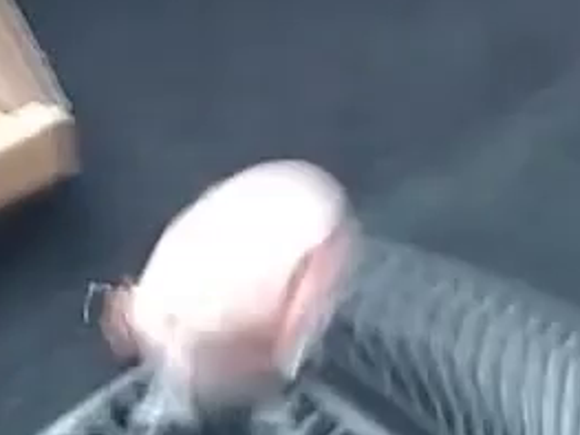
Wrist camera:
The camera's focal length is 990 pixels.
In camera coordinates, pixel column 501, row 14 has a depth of 31 centimeters.
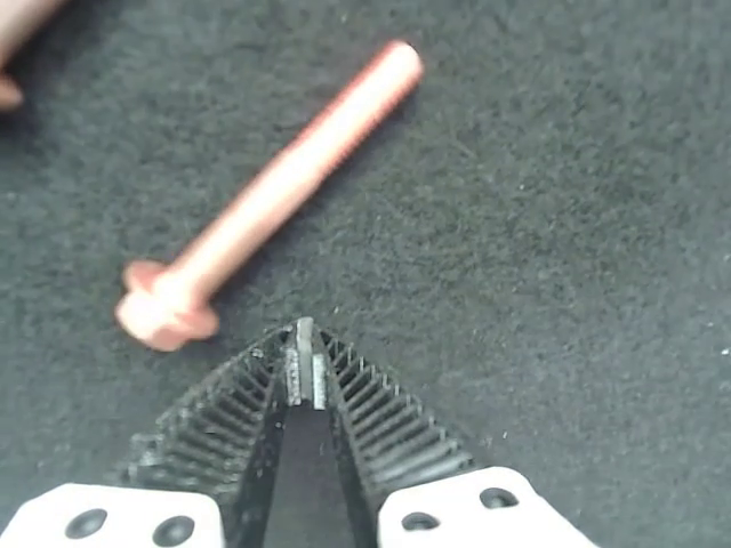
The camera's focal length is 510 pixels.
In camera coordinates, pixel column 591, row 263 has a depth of 12 centimeters.
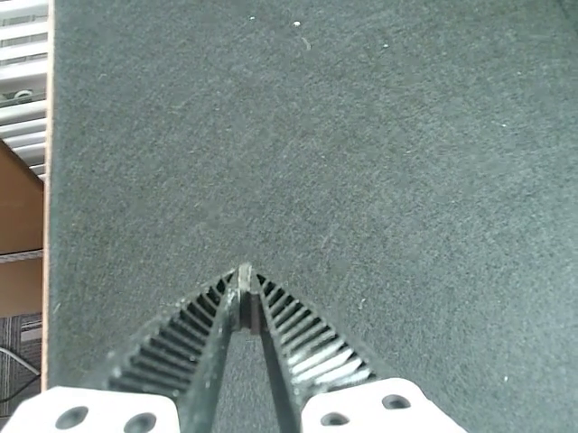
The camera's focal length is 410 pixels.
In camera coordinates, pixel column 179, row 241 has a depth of 17 centimeters.
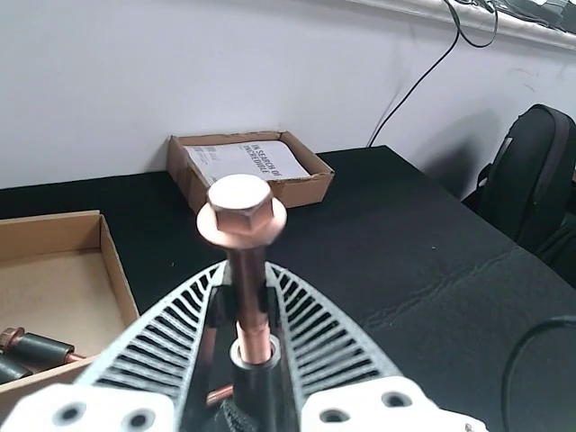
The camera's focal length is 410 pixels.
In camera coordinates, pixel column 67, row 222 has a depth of 36 centimeters.
